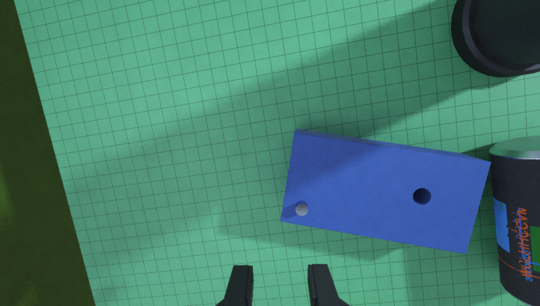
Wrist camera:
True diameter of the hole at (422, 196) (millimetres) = 13
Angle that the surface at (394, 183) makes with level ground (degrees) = 0
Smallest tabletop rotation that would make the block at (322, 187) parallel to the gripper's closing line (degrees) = 10
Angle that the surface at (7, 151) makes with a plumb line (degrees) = 0
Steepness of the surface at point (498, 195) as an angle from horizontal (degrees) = 87
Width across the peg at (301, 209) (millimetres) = 9
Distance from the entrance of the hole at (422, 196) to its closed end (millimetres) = 23
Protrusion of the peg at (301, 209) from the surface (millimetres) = 8
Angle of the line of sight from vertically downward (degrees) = 11
